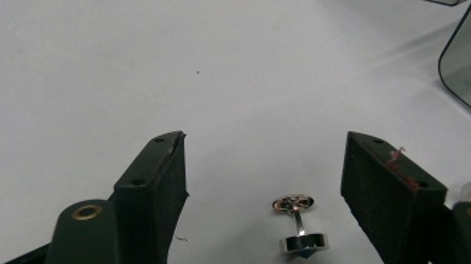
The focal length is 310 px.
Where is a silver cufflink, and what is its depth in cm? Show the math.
Location: (303, 244)
Endpoints: (288, 195), (309, 257)
Size in the image = √((309 − 288)² + (257 − 195)²) = 65 px
Real size ≈ 2.6 cm
Distance = focal length × real size ÷ size in the image = 310 × 2.6 ÷ 65 = 12.4 cm
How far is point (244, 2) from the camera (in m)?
0.213
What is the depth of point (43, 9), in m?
0.225
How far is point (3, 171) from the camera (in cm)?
15.3
